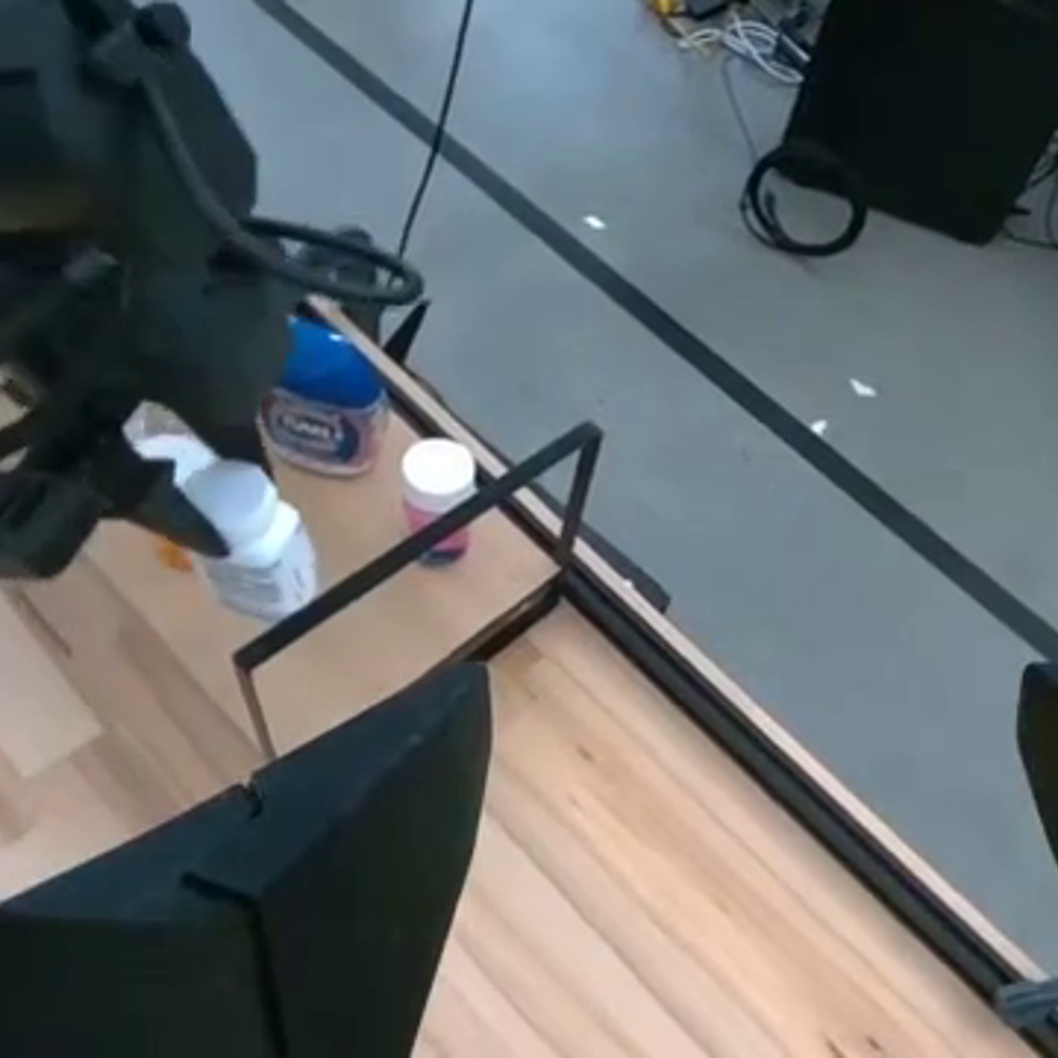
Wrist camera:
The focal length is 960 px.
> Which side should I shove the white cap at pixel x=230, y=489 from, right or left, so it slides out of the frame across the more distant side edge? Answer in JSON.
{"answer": "left"}
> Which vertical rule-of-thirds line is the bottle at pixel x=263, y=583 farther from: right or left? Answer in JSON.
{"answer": "right"}
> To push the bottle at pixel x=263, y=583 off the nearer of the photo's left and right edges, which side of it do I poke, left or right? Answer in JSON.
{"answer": "right"}
